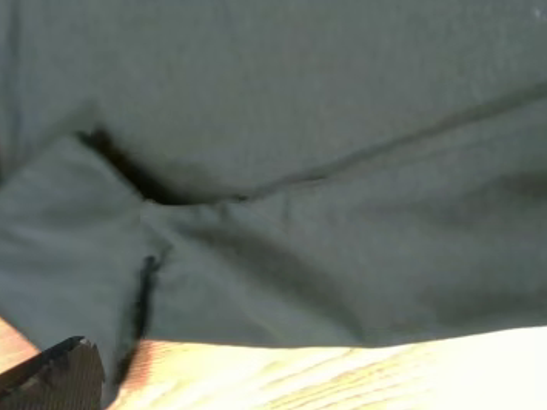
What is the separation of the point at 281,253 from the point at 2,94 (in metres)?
0.304

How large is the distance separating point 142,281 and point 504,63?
29.6 cm

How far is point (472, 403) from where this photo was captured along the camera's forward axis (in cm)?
27.3

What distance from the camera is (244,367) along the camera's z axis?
1.226 ft

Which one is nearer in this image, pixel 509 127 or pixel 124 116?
pixel 509 127

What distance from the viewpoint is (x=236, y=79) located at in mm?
308

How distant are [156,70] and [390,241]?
19.5 cm

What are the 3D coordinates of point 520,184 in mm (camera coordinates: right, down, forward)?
(118, -10, 226)

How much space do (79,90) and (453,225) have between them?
0.298 meters

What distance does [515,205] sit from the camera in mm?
230

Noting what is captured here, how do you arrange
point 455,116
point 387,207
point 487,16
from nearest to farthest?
point 487,16, point 455,116, point 387,207

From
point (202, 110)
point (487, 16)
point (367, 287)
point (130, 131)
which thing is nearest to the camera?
point (487, 16)

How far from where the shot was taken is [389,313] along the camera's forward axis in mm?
287

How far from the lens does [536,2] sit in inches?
7.95

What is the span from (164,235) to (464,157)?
0.707 feet

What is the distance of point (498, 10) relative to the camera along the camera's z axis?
0.212 meters

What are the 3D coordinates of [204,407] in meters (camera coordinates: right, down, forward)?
(-0.053, 0.161, 0.414)

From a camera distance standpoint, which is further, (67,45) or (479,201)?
(67,45)

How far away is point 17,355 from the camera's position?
572 mm

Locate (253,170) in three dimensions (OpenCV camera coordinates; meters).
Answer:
(-0.011, -0.022, 0.318)

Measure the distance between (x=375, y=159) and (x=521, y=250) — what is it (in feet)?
0.289

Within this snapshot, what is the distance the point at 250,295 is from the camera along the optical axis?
33.4cm

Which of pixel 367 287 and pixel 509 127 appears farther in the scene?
pixel 367 287
